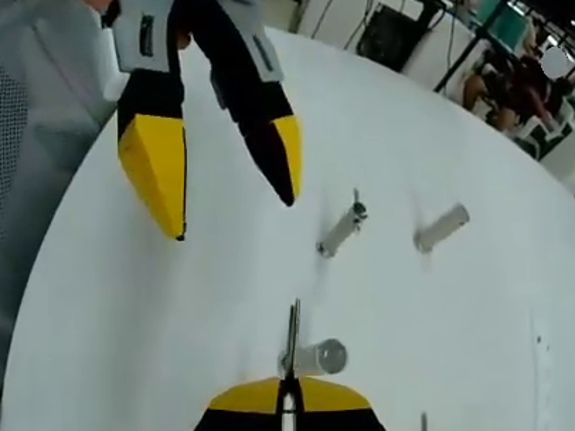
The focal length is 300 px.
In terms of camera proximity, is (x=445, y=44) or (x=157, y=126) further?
(x=445, y=44)

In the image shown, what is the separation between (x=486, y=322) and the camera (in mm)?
269

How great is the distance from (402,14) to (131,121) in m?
2.148

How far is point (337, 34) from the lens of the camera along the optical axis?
5.706 ft

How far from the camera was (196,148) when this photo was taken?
0.273 m

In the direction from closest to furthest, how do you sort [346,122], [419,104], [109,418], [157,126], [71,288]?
[157,126]
[109,418]
[71,288]
[346,122]
[419,104]

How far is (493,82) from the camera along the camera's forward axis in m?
1.699

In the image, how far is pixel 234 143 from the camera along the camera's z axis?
0.947 feet

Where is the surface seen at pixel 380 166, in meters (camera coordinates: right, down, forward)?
(0.108, -0.058, 0.336)

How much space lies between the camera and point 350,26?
1657mm

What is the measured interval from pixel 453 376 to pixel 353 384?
115mm

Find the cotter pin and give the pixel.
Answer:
(291, 329)

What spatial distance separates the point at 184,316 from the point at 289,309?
78mm

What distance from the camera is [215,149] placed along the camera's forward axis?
279mm

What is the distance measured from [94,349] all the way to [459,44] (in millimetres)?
2237

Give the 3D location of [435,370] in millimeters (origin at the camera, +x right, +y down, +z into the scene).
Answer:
(137, 137, 223)

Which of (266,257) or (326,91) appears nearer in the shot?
(266,257)

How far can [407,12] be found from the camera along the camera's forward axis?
1.492 meters
